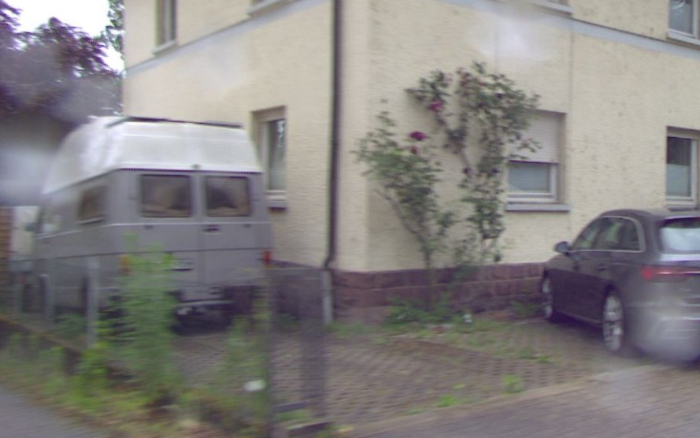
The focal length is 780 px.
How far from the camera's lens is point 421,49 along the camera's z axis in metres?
9.97

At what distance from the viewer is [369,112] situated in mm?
9584

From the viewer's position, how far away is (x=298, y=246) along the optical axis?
36.5ft

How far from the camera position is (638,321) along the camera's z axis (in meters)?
6.79

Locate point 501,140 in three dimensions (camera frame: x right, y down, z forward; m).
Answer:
(1.96, -0.97, 9.92)

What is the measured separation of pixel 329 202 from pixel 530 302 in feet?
10.1

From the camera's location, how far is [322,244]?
10.6 metres

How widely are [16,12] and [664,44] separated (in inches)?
731

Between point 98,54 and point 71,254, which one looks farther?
point 98,54

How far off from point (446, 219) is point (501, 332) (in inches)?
58.5

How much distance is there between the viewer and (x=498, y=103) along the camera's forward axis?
34.0 ft

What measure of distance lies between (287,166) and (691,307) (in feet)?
21.2

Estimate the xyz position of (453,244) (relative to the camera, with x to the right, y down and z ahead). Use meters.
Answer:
(1.38, 0.33, 10.30)

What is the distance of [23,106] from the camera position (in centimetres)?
1864

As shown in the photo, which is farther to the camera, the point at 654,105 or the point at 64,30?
the point at 64,30

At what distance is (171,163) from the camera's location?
982 centimetres

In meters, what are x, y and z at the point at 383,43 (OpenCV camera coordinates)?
(0.43, -2.08, 9.65)

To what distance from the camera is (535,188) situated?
1146 centimetres

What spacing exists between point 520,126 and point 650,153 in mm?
3831

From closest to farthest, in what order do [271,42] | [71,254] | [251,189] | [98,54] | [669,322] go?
1. [669,322]
2. [251,189]
3. [71,254]
4. [271,42]
5. [98,54]

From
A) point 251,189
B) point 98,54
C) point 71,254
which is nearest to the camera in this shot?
point 251,189

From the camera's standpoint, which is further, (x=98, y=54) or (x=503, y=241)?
(x=98, y=54)

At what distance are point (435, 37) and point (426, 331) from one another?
3647 millimetres
